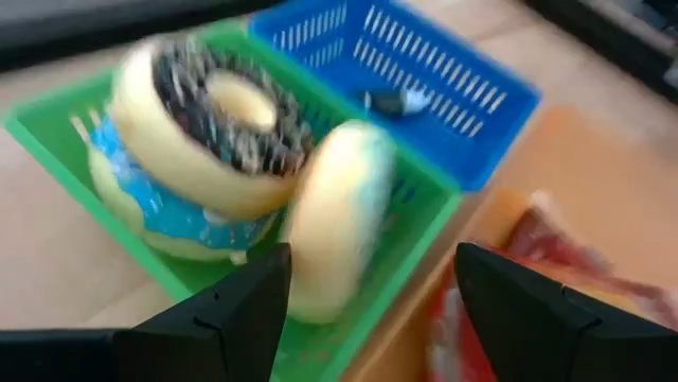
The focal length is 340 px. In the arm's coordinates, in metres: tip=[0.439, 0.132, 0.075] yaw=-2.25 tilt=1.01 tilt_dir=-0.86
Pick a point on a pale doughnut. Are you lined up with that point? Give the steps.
Pale doughnut: pixel (334, 218)
Spot straight below the gripper: (370, 259)
Offset right in the picture ≈ -0.015 m
Offset up in the picture ≈ 0.007 m
Picture right, in the arm's axes = (cos(yaw), sin(yaw)) = (cos(-2.25), sin(-2.25)) = (-0.628, -0.778)
Picture up, in the arm's axes = (-sin(yaw), cos(yaw)) = (0.778, -0.628)
Move = offset right × picture right + offset up × picture up = -0.015 × (-0.628, -0.778) + 0.007 × (0.778, -0.628) = (0.015, 0.007) m
New position = tip + move = (0.439, 0.132) + (0.015, 0.007) = (0.454, 0.139) m
Length of the move = √(0.015² + 0.007²) = 0.017 m
Lined up (within 0.02 m)? 0.017 < 0.02, so yes
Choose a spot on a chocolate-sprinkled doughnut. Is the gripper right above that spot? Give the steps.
Chocolate-sprinkled doughnut: pixel (217, 122)
Spot straight below the gripper: (370, 259)
Offset right in the picture ≈ -0.056 m
Offset up in the picture ≈ 0.039 m
Picture right, in the arm's axes = (cos(yaw), sin(yaw)) = (cos(-2.25), sin(-2.25)) = (-0.628, -0.778)
Picture up, in the arm's axes = (-sin(yaw), cos(yaw)) = (0.778, -0.628)
Move = offset right × picture right + offset up × picture up = -0.056 × (-0.628, -0.778) + 0.039 × (0.778, -0.628) = (0.066, 0.019) m
New position = tip + move = (0.439, 0.132) + (0.066, 0.019) = (0.505, 0.151) m
Length of the move = √(0.066² + 0.019²) = 0.069 m
Lined up (within 0.02 m)? 0.069 ≥ 0.02, so no
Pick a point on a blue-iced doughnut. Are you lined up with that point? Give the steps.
Blue-iced doughnut: pixel (159, 207)
Spot straight below the gripper: (370, 259)
Offset right in the picture ≈ -0.072 m
Offset up in the picture ≈ 0.019 m
Picture right, in the arm's axes = (cos(yaw), sin(yaw)) = (cos(-2.25), sin(-2.25)) = (-0.628, -0.778)
Picture up, in the arm's axes = (-sin(yaw), cos(yaw)) = (0.778, -0.628)
Move = offset right × picture right + offset up × picture up = -0.072 × (-0.628, -0.778) + 0.019 × (0.778, -0.628) = (0.060, 0.044) m
New position = tip + move = (0.439, 0.132) + (0.060, 0.044) = (0.499, 0.176) m
Length of the move = √(0.060² + 0.044²) = 0.074 m
Lined up (within 0.02 m)? 0.074 ≥ 0.02, so no
